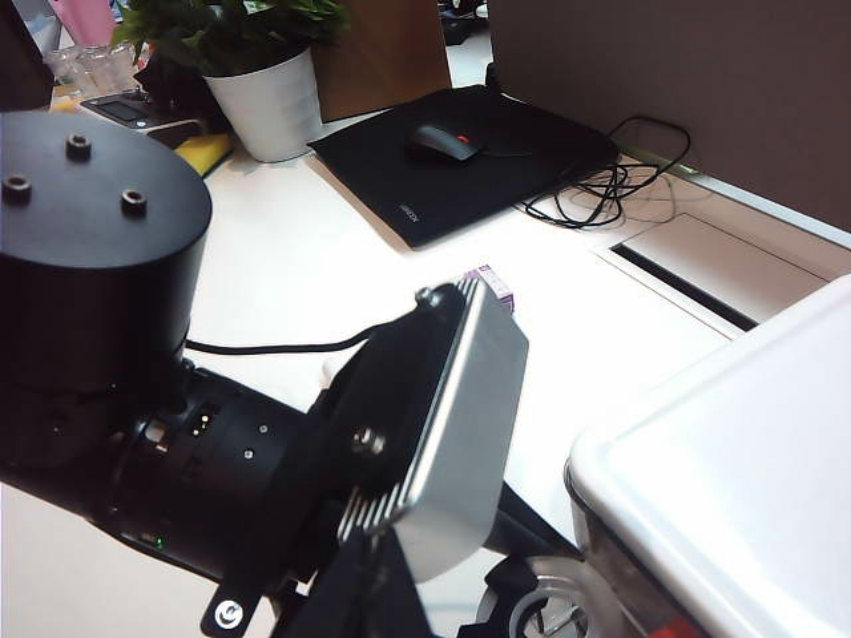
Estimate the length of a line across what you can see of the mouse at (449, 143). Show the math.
True span ≈ 9.4 cm
Endpoints: (409, 137), (481, 148)
Apparent span = √((481 − 409)² + (148 − 137)²) = 73 px
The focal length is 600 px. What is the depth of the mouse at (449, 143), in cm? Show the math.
Distance from the camera = focal length × true span / apparent span = 600 × 9.4 / 73 = 77.3 cm
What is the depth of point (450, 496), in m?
0.119
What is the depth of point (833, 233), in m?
0.535
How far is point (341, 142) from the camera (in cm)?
86.2
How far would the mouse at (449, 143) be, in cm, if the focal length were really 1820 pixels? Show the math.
Distance from the camera = focal length × true span / apparent span = 1820 × 9.4 / 73 = 234.4 cm
